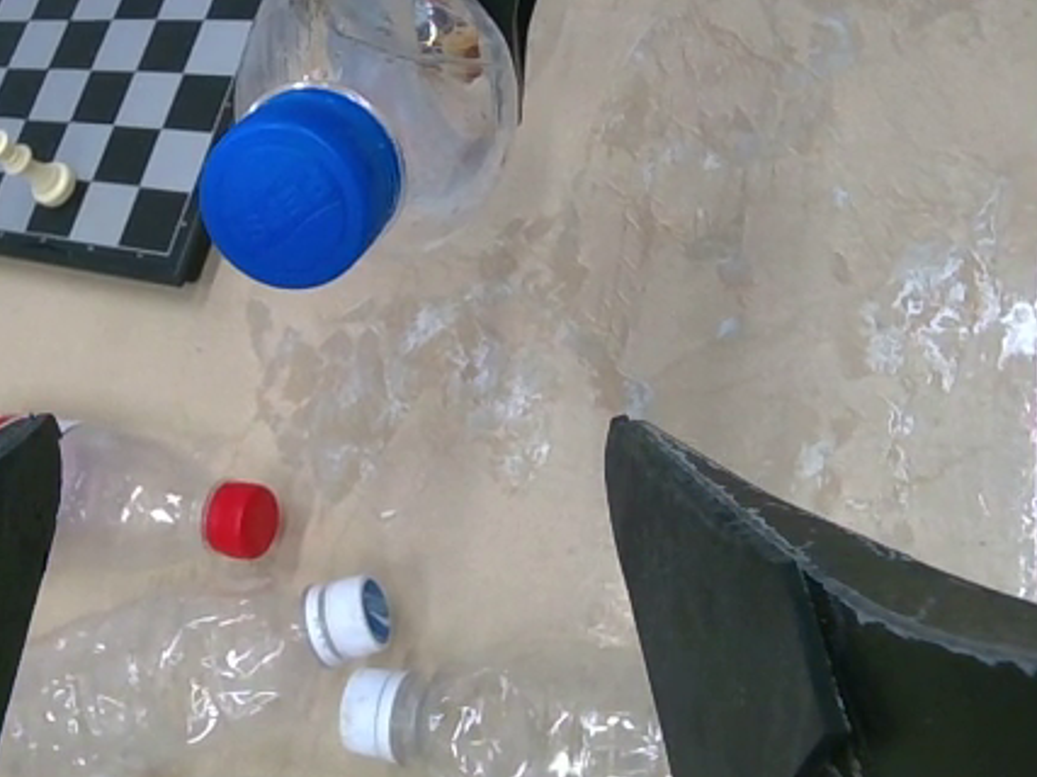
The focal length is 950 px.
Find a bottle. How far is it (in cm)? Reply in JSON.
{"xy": [149, 681], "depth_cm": 36.5}
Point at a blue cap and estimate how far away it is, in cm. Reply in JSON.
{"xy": [299, 188], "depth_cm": 16.2}
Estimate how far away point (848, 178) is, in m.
0.385
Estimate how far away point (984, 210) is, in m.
0.359
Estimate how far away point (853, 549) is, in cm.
9.2
